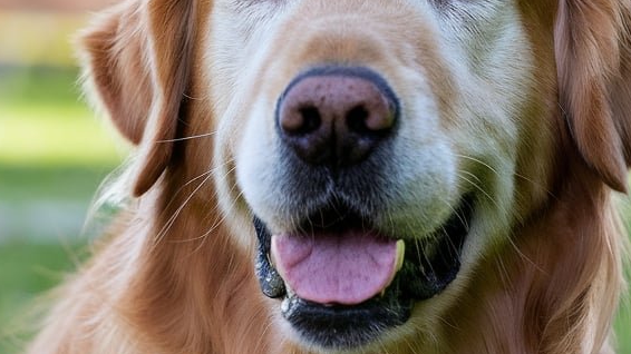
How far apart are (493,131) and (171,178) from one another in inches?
30.4

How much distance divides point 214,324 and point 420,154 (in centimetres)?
69

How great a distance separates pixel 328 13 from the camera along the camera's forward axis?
297 centimetres

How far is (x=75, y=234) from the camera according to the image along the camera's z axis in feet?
28.4

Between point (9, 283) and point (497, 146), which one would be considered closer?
point (497, 146)

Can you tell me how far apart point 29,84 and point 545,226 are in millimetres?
20259

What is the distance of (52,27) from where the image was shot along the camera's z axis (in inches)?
1225

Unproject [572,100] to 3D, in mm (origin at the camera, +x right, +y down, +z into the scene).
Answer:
(581, -173, 3296)

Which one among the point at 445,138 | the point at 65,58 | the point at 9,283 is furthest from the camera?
the point at 65,58

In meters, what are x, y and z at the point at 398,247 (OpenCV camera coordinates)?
(0.17, 0.14, 2.91)

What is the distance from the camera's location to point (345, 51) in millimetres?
2796

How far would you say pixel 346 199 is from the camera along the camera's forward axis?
112 inches

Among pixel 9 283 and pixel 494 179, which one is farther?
pixel 9 283

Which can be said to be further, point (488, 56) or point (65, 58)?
point (65, 58)

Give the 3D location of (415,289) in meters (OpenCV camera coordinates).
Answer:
(0.20, 0.23, 2.99)

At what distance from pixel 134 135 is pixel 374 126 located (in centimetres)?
95

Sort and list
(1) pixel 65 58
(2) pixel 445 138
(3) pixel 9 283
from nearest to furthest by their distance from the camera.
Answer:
(2) pixel 445 138 < (3) pixel 9 283 < (1) pixel 65 58

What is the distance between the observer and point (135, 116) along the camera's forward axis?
3528 mm

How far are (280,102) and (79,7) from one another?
30610 millimetres

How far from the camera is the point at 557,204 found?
10.8 feet

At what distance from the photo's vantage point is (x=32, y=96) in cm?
2045

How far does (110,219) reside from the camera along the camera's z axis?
12.3 ft

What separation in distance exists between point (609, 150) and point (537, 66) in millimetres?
253
